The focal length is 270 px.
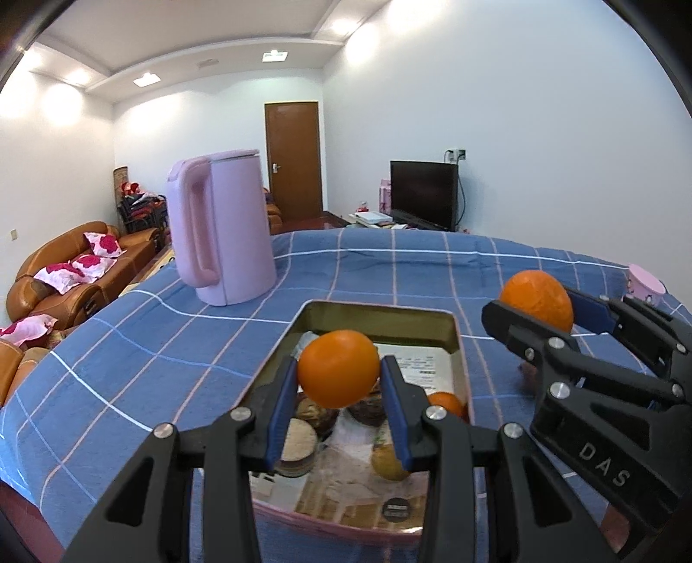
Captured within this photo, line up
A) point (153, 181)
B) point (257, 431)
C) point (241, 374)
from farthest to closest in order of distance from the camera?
point (153, 181)
point (241, 374)
point (257, 431)

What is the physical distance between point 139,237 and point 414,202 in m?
3.082

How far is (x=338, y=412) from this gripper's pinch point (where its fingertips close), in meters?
0.075

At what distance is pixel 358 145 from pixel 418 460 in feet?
10.696

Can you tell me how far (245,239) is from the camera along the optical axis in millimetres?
339

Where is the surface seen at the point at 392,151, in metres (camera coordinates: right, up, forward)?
(0.501, 1.340, 2.163)

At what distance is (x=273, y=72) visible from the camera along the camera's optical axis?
9.853ft

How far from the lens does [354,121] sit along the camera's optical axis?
270.4 centimetres

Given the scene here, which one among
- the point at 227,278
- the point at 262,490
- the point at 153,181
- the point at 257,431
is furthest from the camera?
the point at 153,181

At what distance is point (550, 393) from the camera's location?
0.053 meters

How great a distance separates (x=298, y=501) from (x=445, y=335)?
0.638 feet

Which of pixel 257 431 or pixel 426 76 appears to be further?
pixel 426 76

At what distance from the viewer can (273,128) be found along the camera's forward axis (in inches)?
136.37

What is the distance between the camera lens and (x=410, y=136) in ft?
6.083

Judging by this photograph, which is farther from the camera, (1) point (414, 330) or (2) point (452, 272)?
(2) point (452, 272)

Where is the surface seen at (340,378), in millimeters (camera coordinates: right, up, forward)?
(1, -33, 105)

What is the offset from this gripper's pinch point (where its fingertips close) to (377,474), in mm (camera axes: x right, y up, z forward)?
(26, -83, 15)

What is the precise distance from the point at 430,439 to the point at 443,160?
196.0 centimetres

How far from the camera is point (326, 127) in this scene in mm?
3613

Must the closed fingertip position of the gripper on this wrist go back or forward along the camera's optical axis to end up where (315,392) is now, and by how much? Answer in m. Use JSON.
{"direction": "back", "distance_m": 0.024}

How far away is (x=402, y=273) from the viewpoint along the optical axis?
1.290 ft

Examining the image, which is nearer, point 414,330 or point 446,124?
point 414,330

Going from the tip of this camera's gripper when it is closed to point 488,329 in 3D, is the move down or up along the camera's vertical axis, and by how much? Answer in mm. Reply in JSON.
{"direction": "up", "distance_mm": 18}

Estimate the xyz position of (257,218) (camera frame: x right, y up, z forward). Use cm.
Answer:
(-11.3, 10.9, 34.8)

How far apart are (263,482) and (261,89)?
4612 millimetres

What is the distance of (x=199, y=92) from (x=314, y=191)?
263.9 cm

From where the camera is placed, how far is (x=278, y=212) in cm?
314.4
